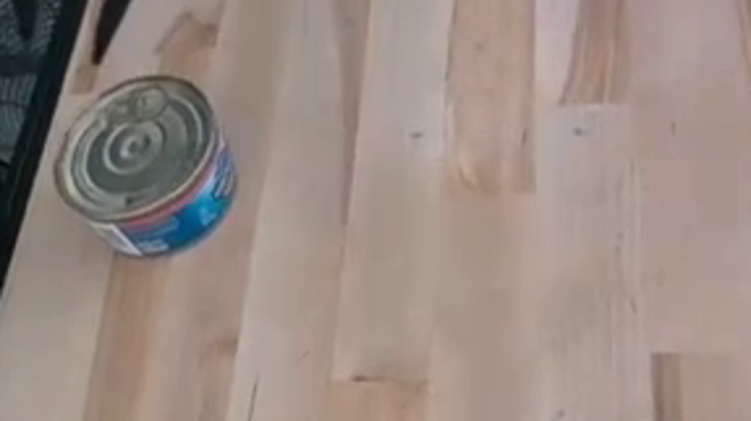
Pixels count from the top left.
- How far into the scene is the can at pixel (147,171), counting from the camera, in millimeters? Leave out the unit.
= 409
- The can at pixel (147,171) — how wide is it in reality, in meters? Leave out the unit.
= 0.090
